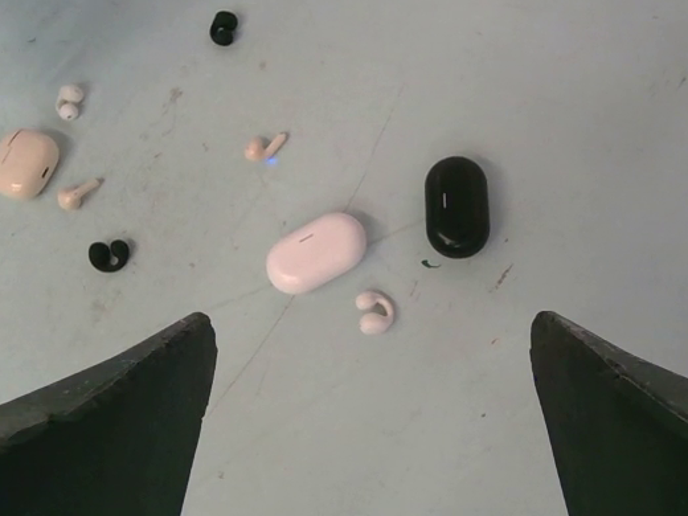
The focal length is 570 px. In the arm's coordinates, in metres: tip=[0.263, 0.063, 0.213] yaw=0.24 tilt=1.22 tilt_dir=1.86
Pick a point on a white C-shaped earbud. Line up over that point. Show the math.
White C-shaped earbud: pixel (373, 320)
Spot straight below the gripper: (422, 395)
Offset right in the picture: about -0.028 m
Offset up in the picture: about 0.045 m
Picture right, in the arm's axes = (cos(yaw), sin(yaw)) = (cos(0.24), sin(0.24)) = (0.971, 0.238)
Picture up, in the arm's axes = (-sin(yaw), cos(yaw)) = (-0.238, 0.971)
Move = offset right * picture right + offset up * picture up = -0.028 * (0.971, 0.238) + 0.045 * (-0.238, 0.971) = (-0.038, 0.037) m
Target = tip + move = (0.263, 0.063) + (-0.038, 0.037) = (0.225, 0.100) m
Length of the move = sqrt((-0.038)^2 + 0.037^2) = 0.053 m
Lined up before moving (within 0.02 m)? 0.053 >= 0.02, so no
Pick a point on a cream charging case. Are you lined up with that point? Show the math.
Cream charging case: pixel (319, 250)
Spot straight below the gripper: (422, 395)
Offset right in the picture: about -0.060 m
Offset up in the picture: about 0.088 m
Picture right, in the arm's axes = (cos(yaw), sin(yaw)) = (cos(0.24), sin(0.24)) = (0.971, 0.238)
Picture up, in the arm's axes = (-sin(yaw), cos(yaw)) = (-0.238, 0.971)
Move = offset right * picture right + offset up * picture up = -0.060 * (0.971, 0.238) + 0.088 * (-0.238, 0.971) = (-0.079, 0.071) m
Target = tip + move = (0.263, 0.063) + (-0.079, 0.071) = (0.184, 0.134) m
Length of the move = sqrt((-0.079)^2 + 0.071^2) = 0.106 m
Lined up (within 0.02 m)? 0.106 >= 0.02, so no
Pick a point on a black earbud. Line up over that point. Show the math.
Black earbud: pixel (109, 257)
Spot straight below the gripper: (422, 395)
Offset right in the picture: about -0.216 m
Offset up in the picture: about 0.098 m
Picture right, in the arm's axes = (cos(yaw), sin(yaw)) = (cos(0.24), sin(0.24)) = (0.971, 0.238)
Picture up, in the arm's axes = (-sin(yaw), cos(yaw)) = (-0.238, 0.971)
Move = offset right * picture right + offset up * picture up = -0.216 * (0.971, 0.238) + 0.098 * (-0.238, 0.971) = (-0.233, 0.044) m
Target = tip + move = (0.263, 0.063) + (-0.233, 0.044) = (0.030, 0.107) m
Length of the move = sqrt((-0.233)^2 + 0.044^2) = 0.237 m
Lined up before moving (within 0.02 m)? 0.237 >= 0.02, so no
